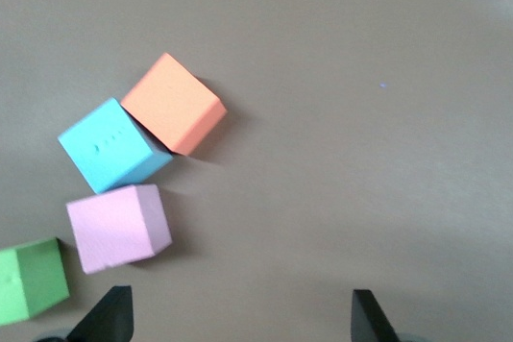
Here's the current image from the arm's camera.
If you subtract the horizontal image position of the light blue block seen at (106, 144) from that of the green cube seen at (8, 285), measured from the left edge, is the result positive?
No
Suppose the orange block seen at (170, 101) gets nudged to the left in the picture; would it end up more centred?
No
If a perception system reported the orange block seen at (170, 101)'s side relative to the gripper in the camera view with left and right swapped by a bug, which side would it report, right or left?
Right
